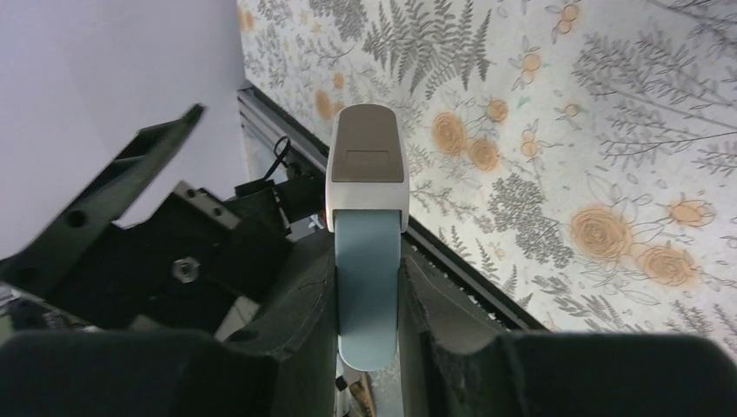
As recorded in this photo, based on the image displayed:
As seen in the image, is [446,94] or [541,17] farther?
[446,94]

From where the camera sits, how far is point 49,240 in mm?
181

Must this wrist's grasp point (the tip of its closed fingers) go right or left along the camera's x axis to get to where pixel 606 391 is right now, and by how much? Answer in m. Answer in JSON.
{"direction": "right", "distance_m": 0.019}

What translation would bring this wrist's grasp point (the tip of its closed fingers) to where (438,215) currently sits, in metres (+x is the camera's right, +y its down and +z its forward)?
(0.069, -0.016, 0.240)

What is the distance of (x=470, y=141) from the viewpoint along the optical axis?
32.2 centimetres

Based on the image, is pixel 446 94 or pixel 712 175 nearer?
pixel 712 175

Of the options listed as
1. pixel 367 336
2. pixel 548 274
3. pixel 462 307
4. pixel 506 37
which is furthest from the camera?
pixel 548 274

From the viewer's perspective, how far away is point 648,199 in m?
0.228

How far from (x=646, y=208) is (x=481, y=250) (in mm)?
149

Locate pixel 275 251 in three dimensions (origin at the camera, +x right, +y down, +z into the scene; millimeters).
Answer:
(-67, 27, 261)

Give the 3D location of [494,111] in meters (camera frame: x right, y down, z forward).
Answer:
(0.096, -0.079, 0.293)

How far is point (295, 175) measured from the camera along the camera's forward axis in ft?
1.980

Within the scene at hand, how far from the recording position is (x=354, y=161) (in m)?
0.130

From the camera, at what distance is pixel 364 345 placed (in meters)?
0.138

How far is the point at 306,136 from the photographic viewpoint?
22.55 inches

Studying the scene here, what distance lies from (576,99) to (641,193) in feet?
0.234

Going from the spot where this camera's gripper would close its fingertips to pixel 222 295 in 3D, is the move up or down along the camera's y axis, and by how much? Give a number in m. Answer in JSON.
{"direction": "down", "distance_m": 0.035}

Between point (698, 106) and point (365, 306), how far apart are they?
0.204 metres

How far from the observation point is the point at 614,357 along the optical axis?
0.031 metres

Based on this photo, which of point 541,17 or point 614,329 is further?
point 614,329

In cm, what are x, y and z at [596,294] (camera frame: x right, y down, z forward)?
(16.8, 6.1, 27.9)

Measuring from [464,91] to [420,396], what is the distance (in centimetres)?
27.9

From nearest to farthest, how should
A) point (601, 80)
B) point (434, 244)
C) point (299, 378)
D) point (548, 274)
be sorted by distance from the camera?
point (299, 378) → point (601, 80) → point (548, 274) → point (434, 244)

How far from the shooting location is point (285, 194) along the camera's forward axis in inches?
20.89

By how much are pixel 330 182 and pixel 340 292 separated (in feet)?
0.126

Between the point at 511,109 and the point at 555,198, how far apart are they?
74 mm

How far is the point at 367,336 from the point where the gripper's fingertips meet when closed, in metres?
0.030
